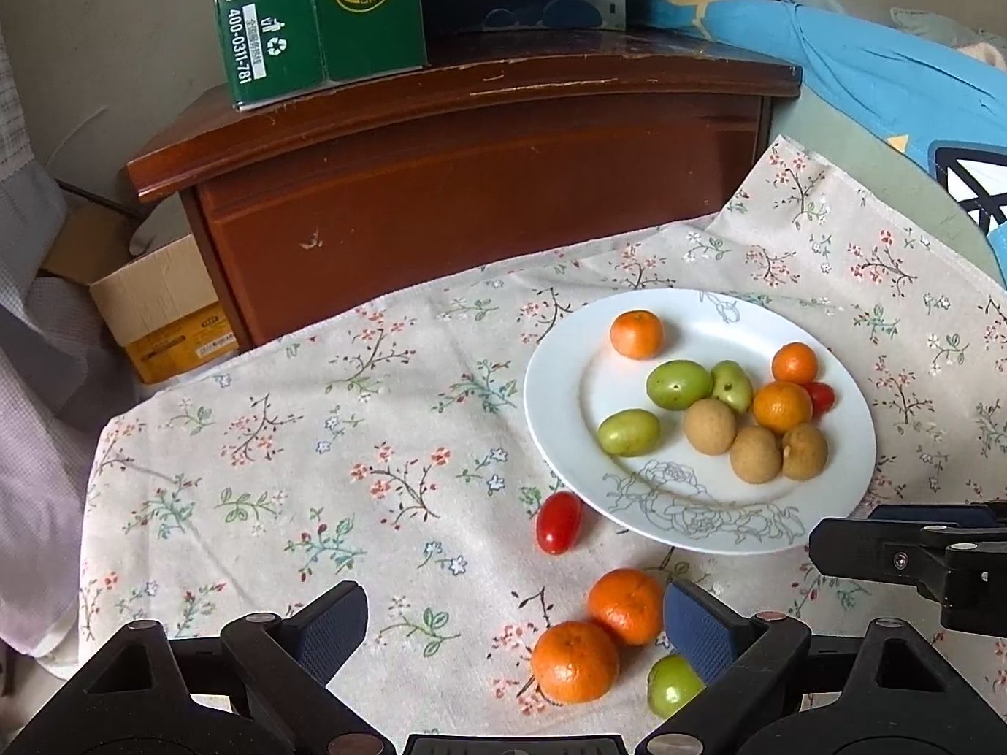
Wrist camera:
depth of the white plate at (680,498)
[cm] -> 25.6 centimeters
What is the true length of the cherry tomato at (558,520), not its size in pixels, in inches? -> 1.1 inches
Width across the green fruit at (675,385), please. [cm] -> 3.4 centimeters
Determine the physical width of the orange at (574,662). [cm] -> 3.3 centimeters
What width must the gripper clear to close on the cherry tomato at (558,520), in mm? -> 20 millimeters
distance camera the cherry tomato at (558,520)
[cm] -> 24.3 centimeters
